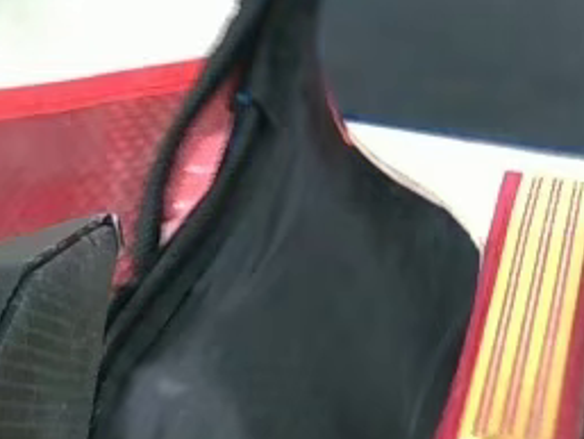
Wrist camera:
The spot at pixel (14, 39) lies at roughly 10.8 in from the camera.
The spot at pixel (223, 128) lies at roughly 8.8 in from the camera.
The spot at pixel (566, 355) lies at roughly 6.2 in from the camera.
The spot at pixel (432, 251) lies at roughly 7.5 in from the camera.
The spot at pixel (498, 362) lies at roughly 6.3 in from the camera.
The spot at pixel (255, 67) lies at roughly 9.1 in from the camera.
